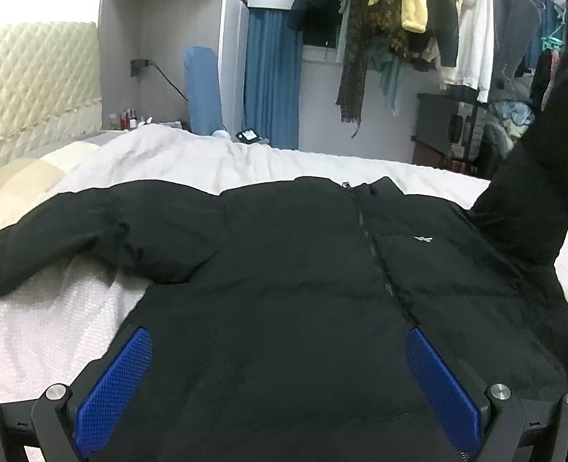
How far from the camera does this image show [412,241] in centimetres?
45.8

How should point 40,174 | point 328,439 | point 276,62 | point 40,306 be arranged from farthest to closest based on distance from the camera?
point 276,62 > point 40,174 > point 40,306 > point 328,439

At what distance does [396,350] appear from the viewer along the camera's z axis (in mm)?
249

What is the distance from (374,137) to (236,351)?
2417 millimetres

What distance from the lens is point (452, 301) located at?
32.4cm

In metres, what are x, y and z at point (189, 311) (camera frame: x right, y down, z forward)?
(-0.097, 0.083, 0.297)

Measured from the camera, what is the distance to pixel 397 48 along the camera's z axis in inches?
45.12

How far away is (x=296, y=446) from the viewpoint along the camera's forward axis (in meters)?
0.162

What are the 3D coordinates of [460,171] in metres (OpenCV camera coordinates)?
(1.225, -0.418, 1.845)

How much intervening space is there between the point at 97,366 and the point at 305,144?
8.060 ft

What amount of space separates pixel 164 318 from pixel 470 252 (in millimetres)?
459

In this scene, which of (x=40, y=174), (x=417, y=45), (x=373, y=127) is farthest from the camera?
(x=373, y=127)

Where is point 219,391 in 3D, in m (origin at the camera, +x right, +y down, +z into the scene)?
(-0.049, 0.122, 0.206)

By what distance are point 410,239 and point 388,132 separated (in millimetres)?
2145

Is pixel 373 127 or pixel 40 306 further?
pixel 373 127

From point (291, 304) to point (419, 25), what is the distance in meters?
1.345

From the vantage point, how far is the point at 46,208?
31.6cm

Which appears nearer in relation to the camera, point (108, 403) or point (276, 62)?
point (108, 403)

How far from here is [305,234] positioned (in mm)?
449

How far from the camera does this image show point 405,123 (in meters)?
2.282

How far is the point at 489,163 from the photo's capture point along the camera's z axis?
5.646ft

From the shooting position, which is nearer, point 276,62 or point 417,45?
point 417,45

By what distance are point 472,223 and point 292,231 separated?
346 mm
